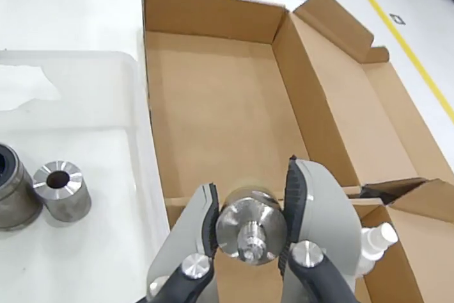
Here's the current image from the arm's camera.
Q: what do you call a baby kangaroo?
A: A joey.
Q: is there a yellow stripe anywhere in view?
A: Yes, at the top right.
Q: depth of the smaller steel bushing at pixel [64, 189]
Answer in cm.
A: 26.1
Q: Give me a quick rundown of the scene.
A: A two-finger gripper is holding a round metal part with a threaded stud, in front of an open cardboard box with dividers. To the left, a translucent plastic tray holds two hollow metal cylinders. A white plastic item sits in the box on the right, and there's a yellow line on the floor at the top right.
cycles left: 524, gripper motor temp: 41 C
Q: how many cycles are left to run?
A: There are 524 cycles left.
